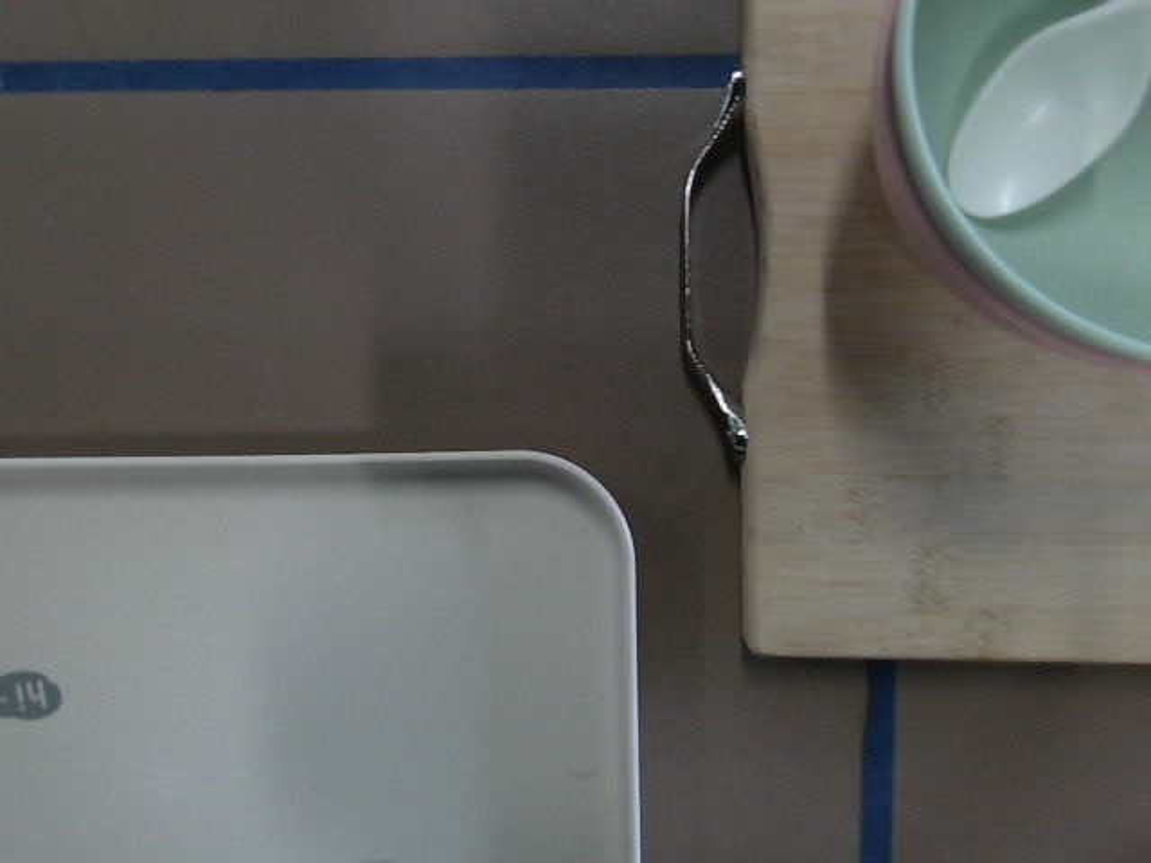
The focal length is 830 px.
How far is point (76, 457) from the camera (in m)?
0.276
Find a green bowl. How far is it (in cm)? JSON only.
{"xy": [1065, 261], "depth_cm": 21.5}
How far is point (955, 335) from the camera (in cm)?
24.1
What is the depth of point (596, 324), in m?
0.265
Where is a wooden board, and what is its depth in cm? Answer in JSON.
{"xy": [948, 471], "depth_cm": 24.2}
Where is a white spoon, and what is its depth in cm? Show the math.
Pixel: (1061, 99)
Endpoints: (1009, 57), (1103, 151)
Apparent size = sqrt((1103 - 1009)^2 + (151 - 57)^2) = 133 px
True size: about 3.3 cm
Depth = focal length * true size / apparent size = 830 * 3.3 / 133 = 20.6 cm
